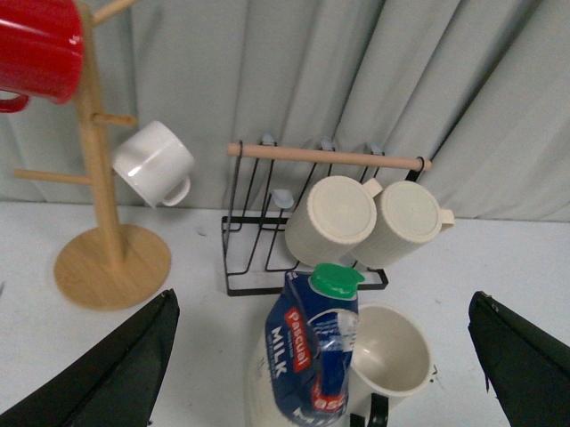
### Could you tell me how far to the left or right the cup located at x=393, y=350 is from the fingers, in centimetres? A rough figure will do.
11 cm right.

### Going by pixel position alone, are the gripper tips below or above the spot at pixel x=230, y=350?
Above.

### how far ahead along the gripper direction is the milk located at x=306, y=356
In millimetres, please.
About 89 mm.

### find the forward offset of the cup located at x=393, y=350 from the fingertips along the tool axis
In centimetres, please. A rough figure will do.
About 18 cm.

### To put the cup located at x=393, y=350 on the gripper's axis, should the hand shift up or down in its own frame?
Down.

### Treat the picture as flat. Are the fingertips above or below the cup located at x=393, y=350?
Above.

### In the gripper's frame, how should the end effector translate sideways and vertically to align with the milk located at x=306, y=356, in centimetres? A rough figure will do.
1 cm right / 14 cm down.

